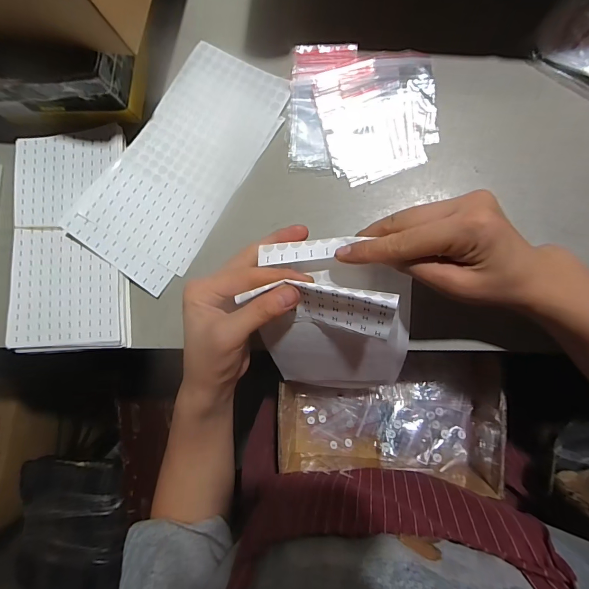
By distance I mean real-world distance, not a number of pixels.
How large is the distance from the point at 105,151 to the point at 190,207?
11.4 centimetres

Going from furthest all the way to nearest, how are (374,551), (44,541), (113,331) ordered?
(44,541) > (113,331) > (374,551)

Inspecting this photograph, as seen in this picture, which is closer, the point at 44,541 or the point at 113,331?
the point at 113,331

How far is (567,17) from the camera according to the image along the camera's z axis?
327 millimetres

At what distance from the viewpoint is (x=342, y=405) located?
1.562 ft

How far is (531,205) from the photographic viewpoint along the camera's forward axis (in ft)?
1.064

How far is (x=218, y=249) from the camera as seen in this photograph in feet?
1.210

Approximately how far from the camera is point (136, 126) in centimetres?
37.9

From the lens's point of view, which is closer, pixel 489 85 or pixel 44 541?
pixel 489 85

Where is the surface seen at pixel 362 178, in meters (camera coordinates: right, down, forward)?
(0.068, -0.116, 0.348)

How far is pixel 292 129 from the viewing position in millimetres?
362

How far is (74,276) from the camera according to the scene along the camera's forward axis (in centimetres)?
37.3

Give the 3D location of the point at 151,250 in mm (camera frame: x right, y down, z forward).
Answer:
(-151, -47, 369)

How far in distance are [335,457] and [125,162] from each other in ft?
1.459

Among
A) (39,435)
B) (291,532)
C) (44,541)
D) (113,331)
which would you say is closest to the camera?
(291,532)

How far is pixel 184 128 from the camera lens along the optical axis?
38.0 cm

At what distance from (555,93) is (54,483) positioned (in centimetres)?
97.1

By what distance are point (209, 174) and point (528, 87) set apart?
0.325 metres

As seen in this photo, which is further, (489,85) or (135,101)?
(135,101)

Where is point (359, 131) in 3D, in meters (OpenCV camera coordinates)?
(0.066, -0.164, 0.352)

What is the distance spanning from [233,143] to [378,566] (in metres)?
0.388

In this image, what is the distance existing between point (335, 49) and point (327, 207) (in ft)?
0.519

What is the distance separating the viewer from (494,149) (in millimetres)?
332
